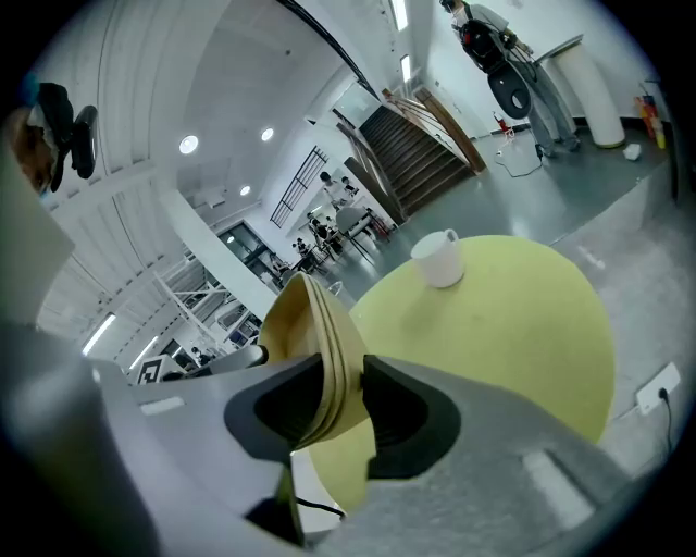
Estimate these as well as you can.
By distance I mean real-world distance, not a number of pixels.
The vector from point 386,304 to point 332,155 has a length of 2.61 meters.
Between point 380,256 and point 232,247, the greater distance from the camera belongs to point 232,247.
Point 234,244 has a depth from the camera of 6.70 meters.
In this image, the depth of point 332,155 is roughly 2.18 meters.
